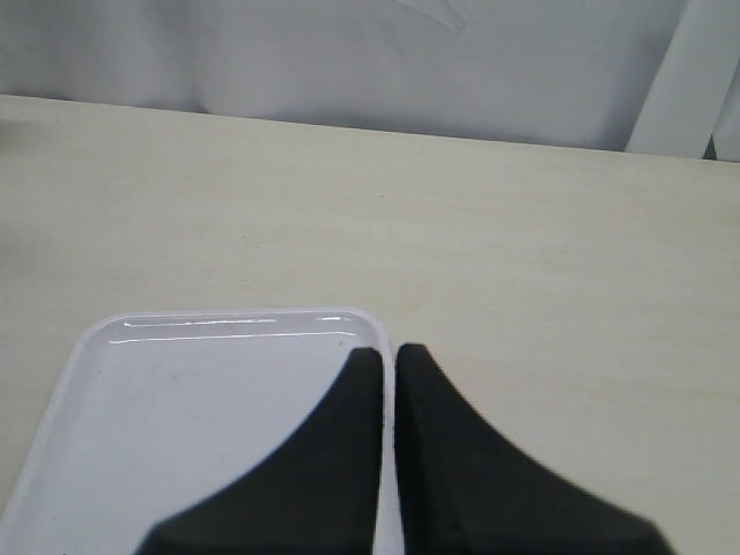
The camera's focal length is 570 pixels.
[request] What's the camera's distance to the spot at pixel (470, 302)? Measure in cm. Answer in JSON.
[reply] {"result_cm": 43.4}
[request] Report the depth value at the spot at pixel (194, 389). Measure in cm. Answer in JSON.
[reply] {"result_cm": 35.3}
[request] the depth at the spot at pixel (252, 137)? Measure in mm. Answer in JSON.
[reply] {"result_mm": 647}
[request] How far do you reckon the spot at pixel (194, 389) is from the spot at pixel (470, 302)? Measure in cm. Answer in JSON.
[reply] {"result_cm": 20.7}
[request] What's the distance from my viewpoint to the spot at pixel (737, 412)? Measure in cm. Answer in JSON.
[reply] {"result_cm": 36.4}
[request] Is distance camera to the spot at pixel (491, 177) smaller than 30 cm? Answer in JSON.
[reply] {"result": false}
